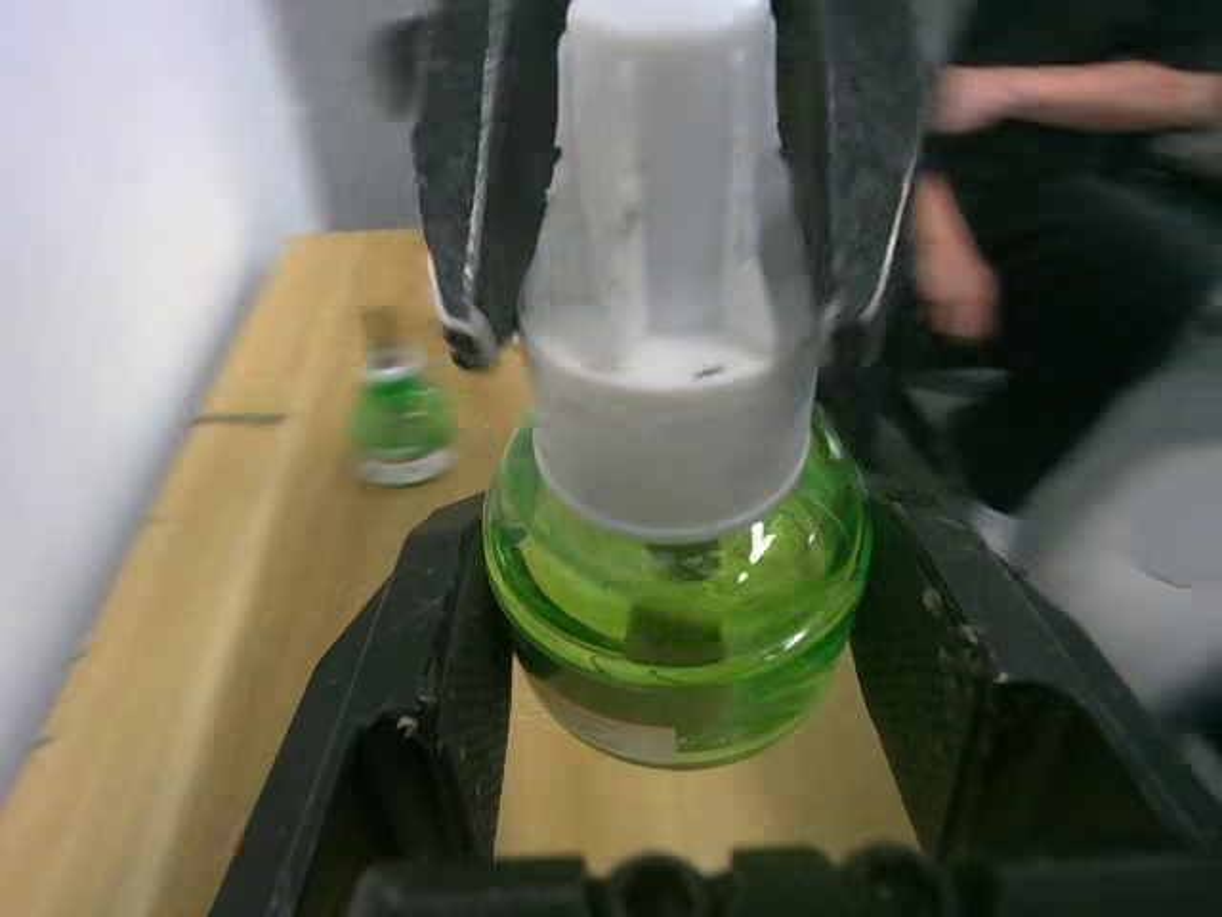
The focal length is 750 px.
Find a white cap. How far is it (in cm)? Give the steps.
Pixel: (673, 348)
Opposite edges: (531, 271), (806, 271)
Size in pixels = 806 - 531 = 275 px
Physical size ≈ 2.3 cm
Distance from the camera = focal length · physical size / size in pixels = 750 · 2.3 / 275 = 6.3 cm
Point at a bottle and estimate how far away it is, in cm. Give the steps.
Pixel: (401, 415)
Opposite edges: (359, 398), (443, 394)
Size in pixels = √((443 - 359)² + (398 - 394)²) = 84 px
Physical size ≈ 3.6 cm
Distance from the camera = focal length · physical size / size in pixels = 750 · 3.6 / 84 = 32.1 cm
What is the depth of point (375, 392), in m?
0.315
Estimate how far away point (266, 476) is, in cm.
33.8
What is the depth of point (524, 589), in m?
0.074
